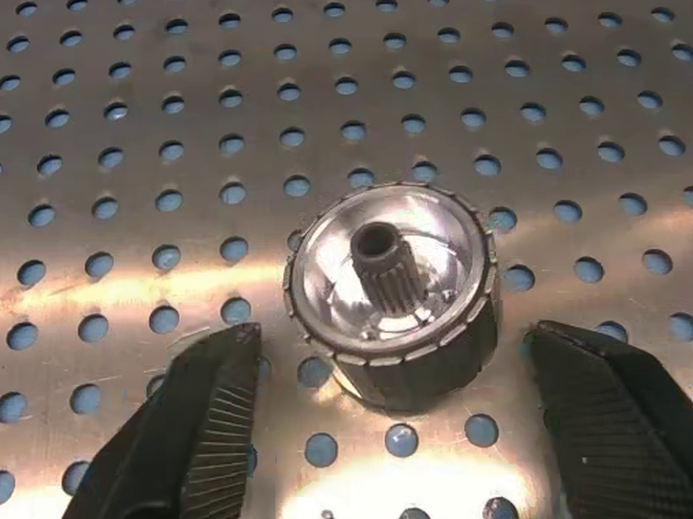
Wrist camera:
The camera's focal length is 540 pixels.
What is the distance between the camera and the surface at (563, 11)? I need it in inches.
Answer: ~6.4 inches.
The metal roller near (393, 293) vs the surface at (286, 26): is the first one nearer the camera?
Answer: Yes.
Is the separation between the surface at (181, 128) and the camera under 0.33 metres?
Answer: Yes.
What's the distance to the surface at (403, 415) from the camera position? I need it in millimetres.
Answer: ~106 millimetres.
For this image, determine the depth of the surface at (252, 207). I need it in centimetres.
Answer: ~13.4 centimetres.
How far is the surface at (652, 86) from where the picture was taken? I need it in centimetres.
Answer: ~14.8 centimetres.
